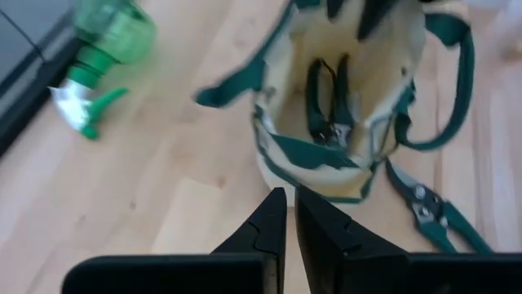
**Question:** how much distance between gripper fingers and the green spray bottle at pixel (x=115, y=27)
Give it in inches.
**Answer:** About 12.7 in.

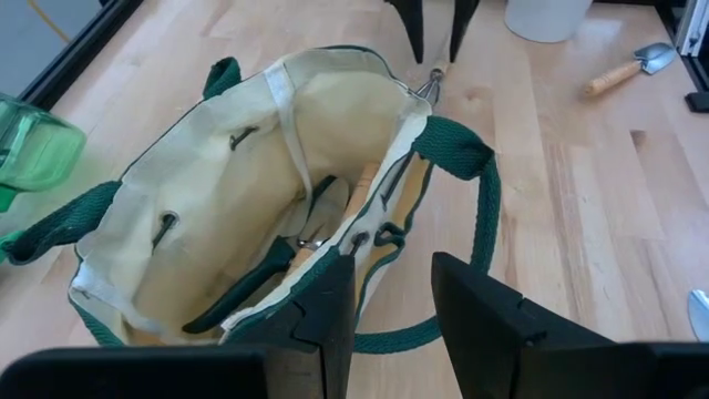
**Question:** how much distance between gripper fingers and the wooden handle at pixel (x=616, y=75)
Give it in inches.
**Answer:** About 17.0 in.

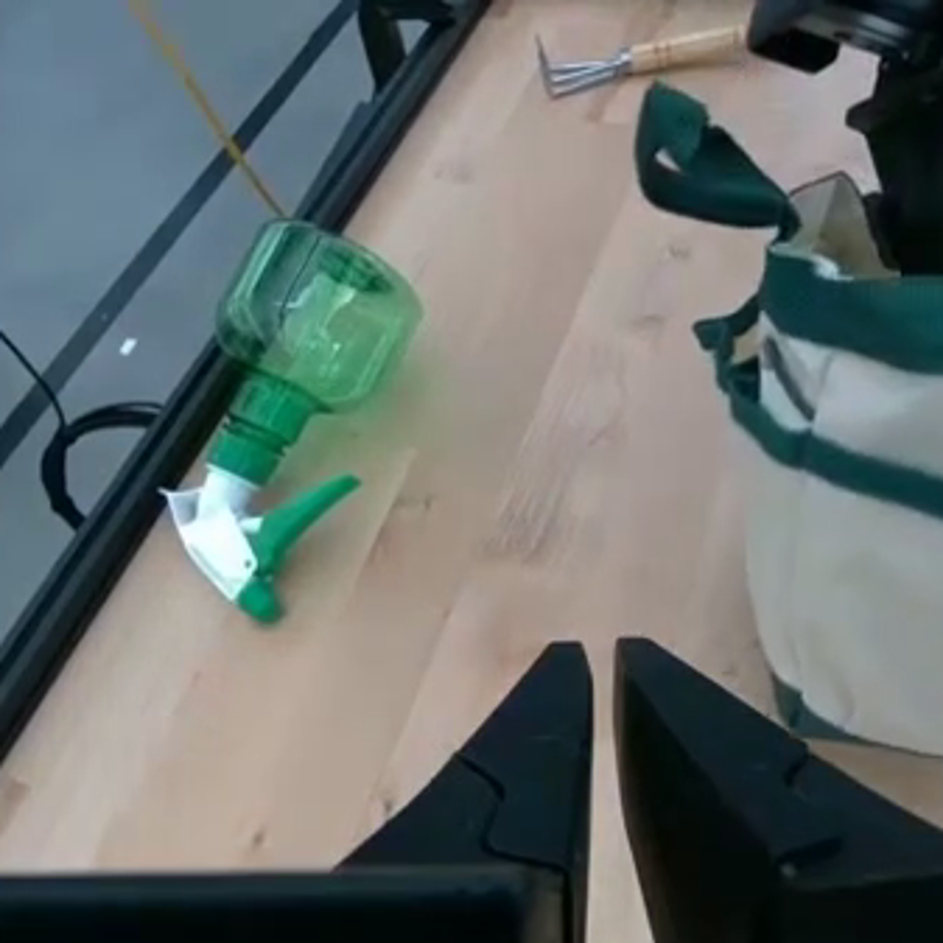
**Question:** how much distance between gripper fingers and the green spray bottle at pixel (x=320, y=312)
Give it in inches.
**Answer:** About 13.1 in.

